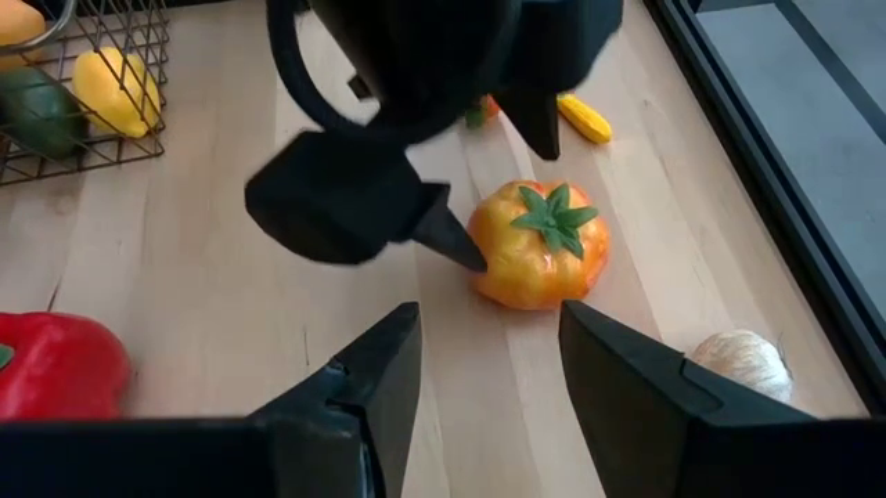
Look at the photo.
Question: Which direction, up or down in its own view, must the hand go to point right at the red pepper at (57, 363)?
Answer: down

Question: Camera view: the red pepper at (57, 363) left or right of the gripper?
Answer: left

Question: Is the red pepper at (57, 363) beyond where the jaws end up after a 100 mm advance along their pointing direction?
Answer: nope

